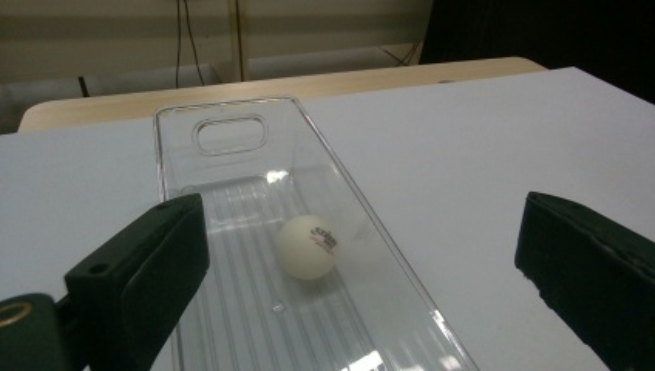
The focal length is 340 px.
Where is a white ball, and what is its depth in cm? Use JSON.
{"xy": [306, 248], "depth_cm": 19.9}
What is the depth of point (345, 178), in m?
0.194
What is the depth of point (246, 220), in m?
0.258
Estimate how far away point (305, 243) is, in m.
0.199
